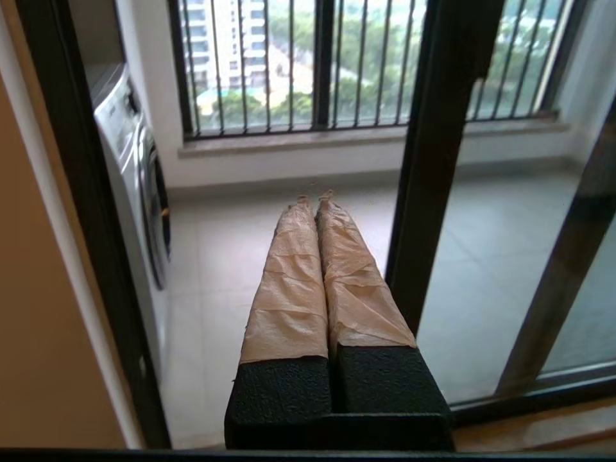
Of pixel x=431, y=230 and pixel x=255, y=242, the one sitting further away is pixel x=255, y=242.
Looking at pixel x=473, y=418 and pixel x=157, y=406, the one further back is pixel x=473, y=418.
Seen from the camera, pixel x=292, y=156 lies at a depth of 2.4 metres.
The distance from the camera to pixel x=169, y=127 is 2.1 metres.
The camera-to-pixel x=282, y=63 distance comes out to 2.2 metres.
